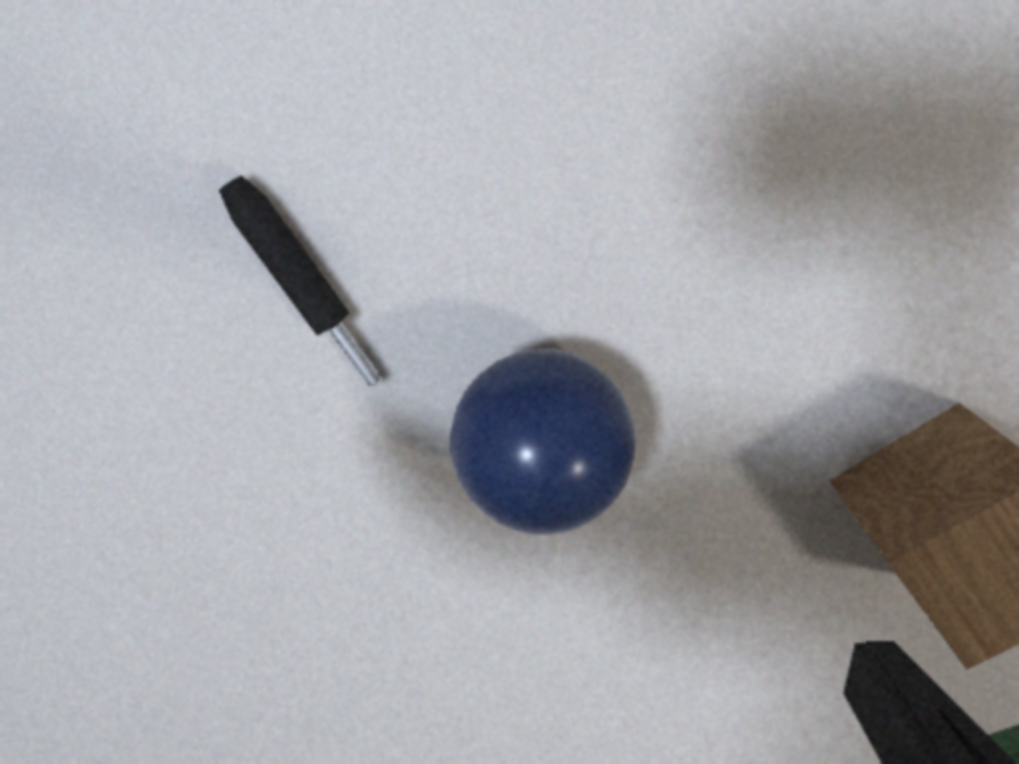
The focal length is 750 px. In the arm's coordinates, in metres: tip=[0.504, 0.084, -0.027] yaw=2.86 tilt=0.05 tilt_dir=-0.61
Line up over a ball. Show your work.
Ball: at (542, 442)
Where the gripper would land: (468, 427)
Error right in the picture ≈ 0.015 m
Error up in the picture ≈ 0.001 m
Picture right, in the arm's axes = (cos(yaw), sin(yaw)) = (cos(2.86), sin(2.86)) = (-0.961, 0.278)
Picture up, in the arm's axes = (-sin(yaw), cos(yaw)) = (-0.278, -0.961)
Move = error right × picture right + error up × picture up = 0.015 × (-0.961, 0.278) + 0.001 × (-0.278, -0.961) = (-0.015, 0.003) m
Goal = tip + move = (0.504, 0.084) + (-0.015, 0.003) = (0.489, 0.087) m
Length of the move = √((-0.015)² + 0.003²) = 0.015 m
Lined up before the move (within 0.02 m)? 0.015 < 0.02, so yes
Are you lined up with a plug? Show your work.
Plug: at (293, 269)
Where the gripper would land: (468, 427)
Error right in the picture ≈ -0.043 m
Error up in the picture ≈ 0.028 m
Picture right, in the arm's axes = (cos(yaw), sin(yaw)) = (cos(2.86), sin(2.86)) = (-0.961, 0.278)
Picture up, in the arm's axes = (-sin(yaw), cos(yaw)) = (-0.278, -0.961)
Move = error right × picture right + error up × picture up = -0.043 × (-0.961, 0.278) + 0.028 × (-0.278, -0.961) = (0.034, -0.039) m
Goal = tip + move = (0.504, 0.084) + (0.034, -0.039) = (0.538, 0.045) m
Length of the move = √(0.034² + (-0.039)²) = 0.052 m
Lined up (within 0.02 m)? 0.052 ≥ 0.02, so no
